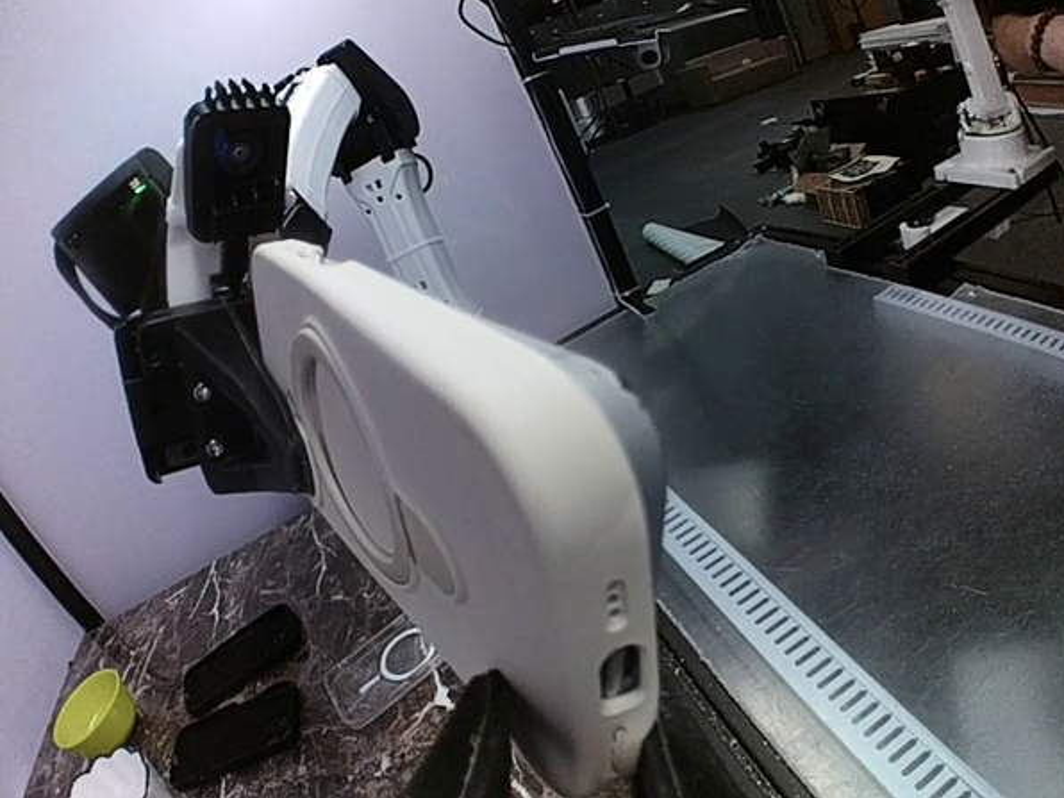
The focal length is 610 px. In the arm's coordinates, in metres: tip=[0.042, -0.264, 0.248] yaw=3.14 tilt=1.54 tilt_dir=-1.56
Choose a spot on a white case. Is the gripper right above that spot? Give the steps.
White case: at (490, 473)
Spot straight below the gripper: (571, 697)
Gap right in the picture ≈ 0.010 m, ignoring height (the point only appears left of the landing spot because of the viewpoint)
Gap up in the picture ≈ -0.004 m
Picture right, in the arm's axes = (cos(yaw), sin(yaw)) = (cos(3.14), sin(3.14)) = (-1.000, 0.002)
Picture up, in the arm's axes = (-sin(yaw), cos(yaw)) = (-0.002, -1.000)
Move = gap right * picture right + gap up * picture up = 0.010 * (-1.000, 0.002) + (-0.004) * (-0.002, -1.000) = (-0.010, 0.004) m
Goal = tip + move = (0.042, -0.264) + (-0.010, 0.004) = (0.032, -0.260) m
Distance to move = sqrt((-0.010)^2 + 0.004^2) = 0.011 m
Lined up (within 0.02 m)? 0.011 < 0.02, so yes
